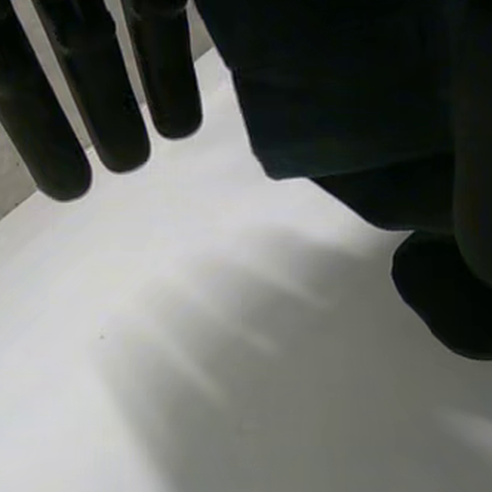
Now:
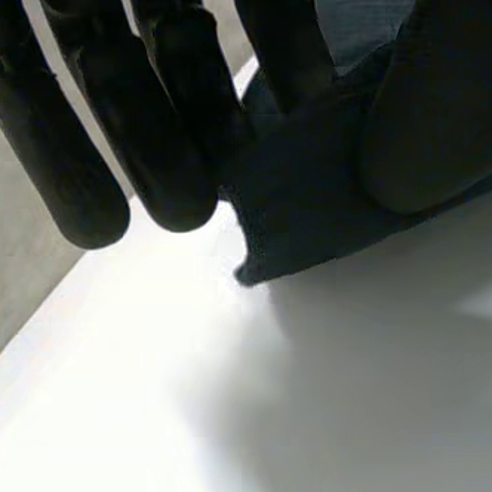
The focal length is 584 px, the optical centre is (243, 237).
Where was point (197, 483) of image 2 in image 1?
[145, 303]
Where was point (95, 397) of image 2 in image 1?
[81, 248]
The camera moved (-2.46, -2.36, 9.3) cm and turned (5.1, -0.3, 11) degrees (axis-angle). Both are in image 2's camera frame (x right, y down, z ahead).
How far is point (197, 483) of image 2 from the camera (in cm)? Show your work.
In image 1: (145, 303)
Lens distortion: small
Without the rotation = (145, 303) rotated by (-5.1, 0.3, -11) degrees = (166, 374)
Shift in y = 374 - 483 = -109 px
Pixels from centre = 374 - 237 = 137 px
Depth = (focal length × move down - pixels from centre × move ahead) / shift = (584 × (-2.36) - 137 × 9.3) / (-109) = (-1378.24 - 1274.1) / (-109) = -2652.34 / (-109) = 24.3 cm
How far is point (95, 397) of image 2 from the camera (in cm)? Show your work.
In image 1: (81, 248)
Lens distortion: small
Without the rotation = (81, 248) rotated by (-5.1, 0.3, -11) degrees = (93, 331)
Shift in y = 331 - 397 = -66 px
Pixels from centre = 331 - 237 = 94 px
Depth = (focal length × move down - pixels from centre × move ahead) / shift = (584 × (-2.36) - 94 × 9.3) / (-66) = (-1378.24 - 874.2) / (-66) = -2252.44 / (-66) = 34.1 cm
